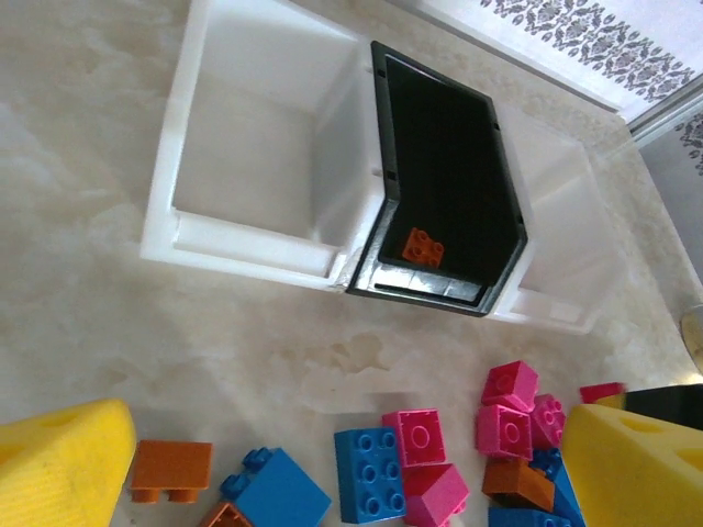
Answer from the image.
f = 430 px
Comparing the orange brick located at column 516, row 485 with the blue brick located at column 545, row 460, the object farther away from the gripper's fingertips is the blue brick.
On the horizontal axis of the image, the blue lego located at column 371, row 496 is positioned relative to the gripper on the right.
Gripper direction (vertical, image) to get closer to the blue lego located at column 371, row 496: down.
